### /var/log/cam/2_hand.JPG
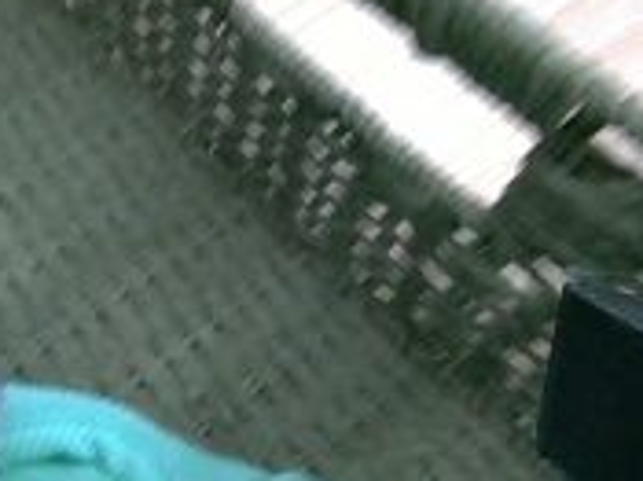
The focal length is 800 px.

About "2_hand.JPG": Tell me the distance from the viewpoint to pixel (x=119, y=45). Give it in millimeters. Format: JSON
{"estimate_mm": 259}

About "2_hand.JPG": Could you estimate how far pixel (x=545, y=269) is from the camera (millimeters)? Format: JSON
{"estimate_mm": 176}

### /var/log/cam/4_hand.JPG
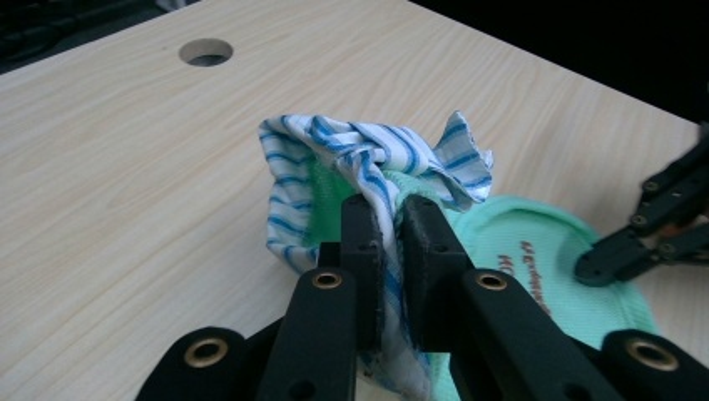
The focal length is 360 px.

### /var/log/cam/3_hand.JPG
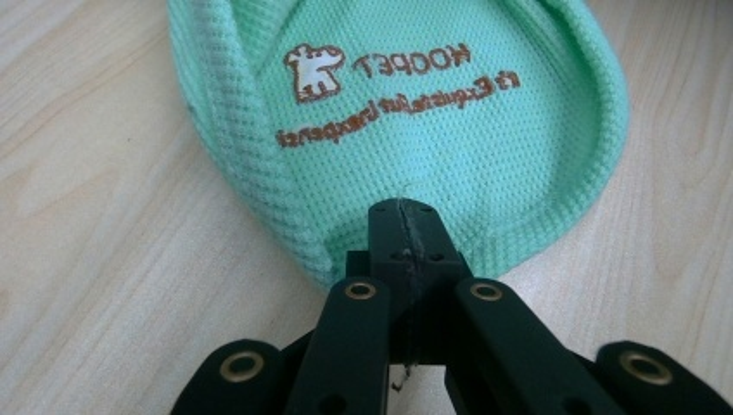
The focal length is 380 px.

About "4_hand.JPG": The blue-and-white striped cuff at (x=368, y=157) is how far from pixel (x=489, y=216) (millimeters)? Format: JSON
{"estimate_mm": 179}

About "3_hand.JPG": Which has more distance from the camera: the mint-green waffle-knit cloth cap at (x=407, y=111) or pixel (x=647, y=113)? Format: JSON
{"estimate": "pixel (x=647, y=113)"}

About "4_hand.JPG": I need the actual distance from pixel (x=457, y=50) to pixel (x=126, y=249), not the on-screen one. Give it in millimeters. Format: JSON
{"estimate_mm": 360}

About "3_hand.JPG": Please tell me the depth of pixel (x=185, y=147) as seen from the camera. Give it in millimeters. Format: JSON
{"estimate_mm": 119}

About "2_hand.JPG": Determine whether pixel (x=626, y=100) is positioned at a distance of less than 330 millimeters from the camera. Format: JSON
{"estimate": true}

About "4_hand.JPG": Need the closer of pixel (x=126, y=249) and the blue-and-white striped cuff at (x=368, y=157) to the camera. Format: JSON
{"estimate": "blue-and-white striped cuff at (x=368, y=157)"}

